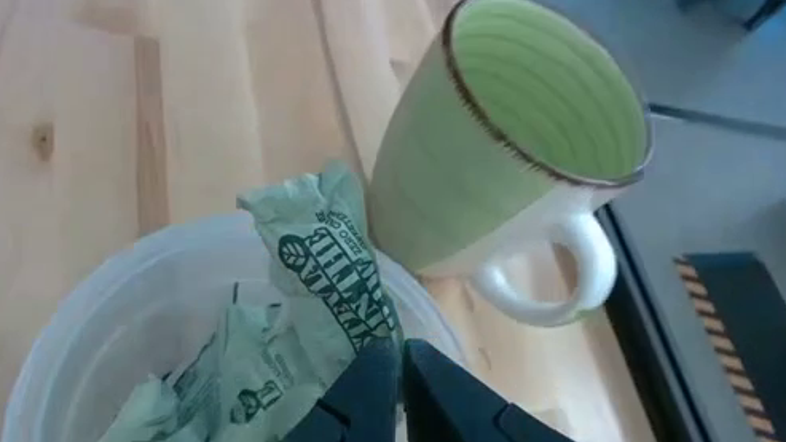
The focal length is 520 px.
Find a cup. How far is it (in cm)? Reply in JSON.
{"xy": [514, 150], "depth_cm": 15.7}
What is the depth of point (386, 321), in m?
0.120
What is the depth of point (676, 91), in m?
2.255
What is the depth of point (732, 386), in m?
1.565
